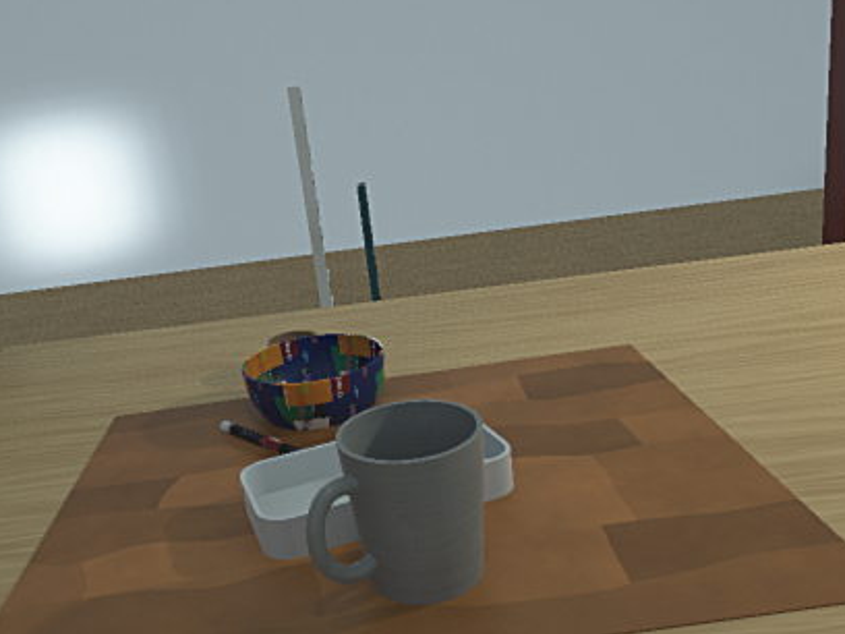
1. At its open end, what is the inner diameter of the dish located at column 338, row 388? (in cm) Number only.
11.9
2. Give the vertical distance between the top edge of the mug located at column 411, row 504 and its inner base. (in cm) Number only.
8.5
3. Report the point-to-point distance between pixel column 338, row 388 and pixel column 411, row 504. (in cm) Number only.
25.5
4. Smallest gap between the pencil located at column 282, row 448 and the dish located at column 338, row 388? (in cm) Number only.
2.0
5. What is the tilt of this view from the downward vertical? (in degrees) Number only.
73
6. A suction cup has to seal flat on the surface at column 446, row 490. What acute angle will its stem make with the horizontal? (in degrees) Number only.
4
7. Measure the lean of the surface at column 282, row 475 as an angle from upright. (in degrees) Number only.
0
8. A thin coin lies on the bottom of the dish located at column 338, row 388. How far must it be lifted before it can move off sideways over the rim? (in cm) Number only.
4.0
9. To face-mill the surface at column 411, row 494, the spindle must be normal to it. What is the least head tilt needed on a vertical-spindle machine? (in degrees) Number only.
86
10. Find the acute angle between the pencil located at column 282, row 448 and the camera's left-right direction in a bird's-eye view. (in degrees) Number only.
43
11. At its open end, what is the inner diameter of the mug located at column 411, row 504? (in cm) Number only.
7.5
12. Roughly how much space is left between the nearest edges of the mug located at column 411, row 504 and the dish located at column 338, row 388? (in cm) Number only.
17.8
